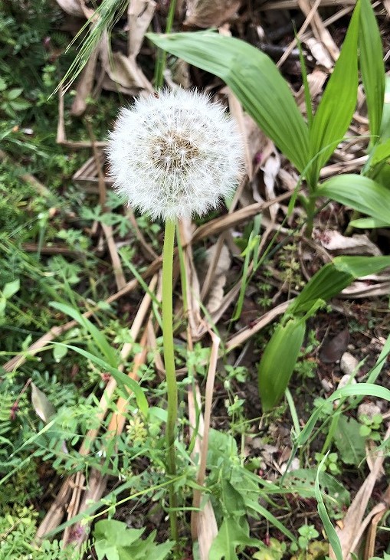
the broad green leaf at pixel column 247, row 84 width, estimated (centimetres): 2
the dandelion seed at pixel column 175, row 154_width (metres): 0.05
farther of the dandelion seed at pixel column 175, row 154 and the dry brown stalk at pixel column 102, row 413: dry brown stalk
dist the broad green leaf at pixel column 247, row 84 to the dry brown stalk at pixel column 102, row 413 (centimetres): 16
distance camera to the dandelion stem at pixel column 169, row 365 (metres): 0.23
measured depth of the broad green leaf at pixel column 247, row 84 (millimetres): 282
